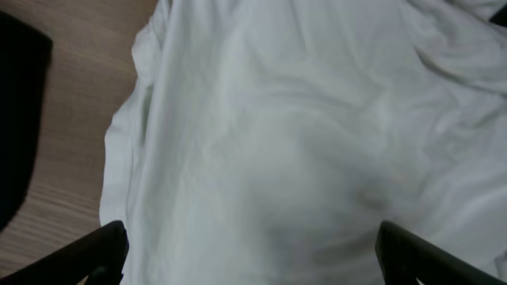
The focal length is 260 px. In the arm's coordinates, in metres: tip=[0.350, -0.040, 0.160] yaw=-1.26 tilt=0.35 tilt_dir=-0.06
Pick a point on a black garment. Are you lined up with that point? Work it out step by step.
Black garment: pixel (25, 44)
Where the gripper would land: (231, 154)
Gap right in the image ≈ -0.174 m
Gap up in the image ≈ 0.099 m
Image right, in the arm's axes = (cos(yaw), sin(yaw)) = (cos(-1.26), sin(-1.26)) = (0.306, -0.952)
Image up, in the arm's axes = (-sin(yaw), cos(yaw)) = (0.952, 0.306)
Move = gap right × image right + gap up × image up = -0.174 × (0.306, -0.952) + 0.099 × (0.952, 0.306) = (0.041, 0.196) m
New position = tip + move = (0.350, -0.040) + (0.041, 0.196) = (0.391, 0.156) m
Distance to move = √(0.041² + 0.196²) = 0.200 m
Lined up (within 0.02 m)? 0.200 ≥ 0.02, so no
